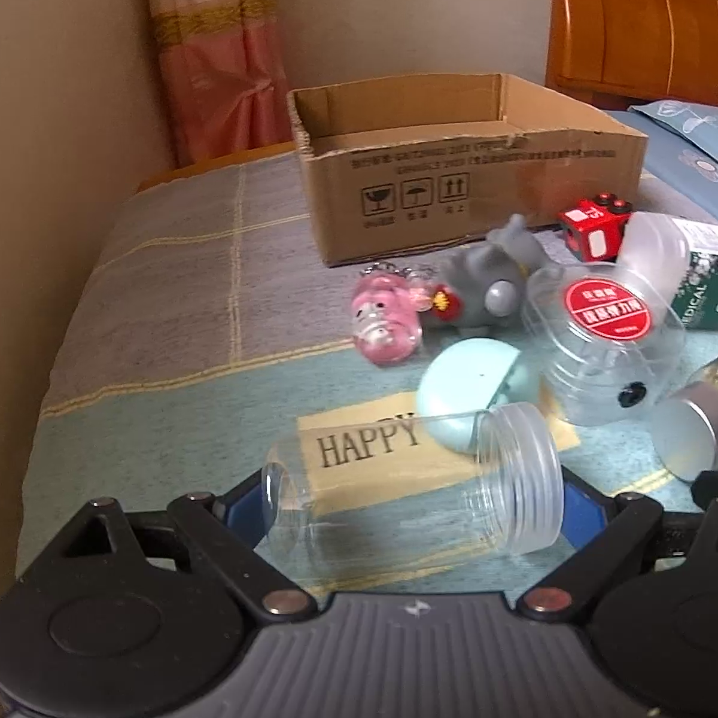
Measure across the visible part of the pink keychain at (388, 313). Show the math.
Actual span ≈ 3.3 cm
Opposite edges: (351, 310), (418, 317)
Span in pixels = √((418 - 351)² + (317 - 310)²) = 67 px
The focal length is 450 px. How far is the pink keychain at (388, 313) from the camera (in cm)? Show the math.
Depth = focal length × actual span / span in pixels = 450 × 3.3 / 67 = 22.2 cm
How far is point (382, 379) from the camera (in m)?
0.218
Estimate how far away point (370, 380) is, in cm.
21.7
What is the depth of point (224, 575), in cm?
6.5
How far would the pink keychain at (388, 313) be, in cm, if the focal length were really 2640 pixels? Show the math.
Depth = focal length × actual span / span in pixels = 2640 × 3.3 / 67 = 130.0 cm
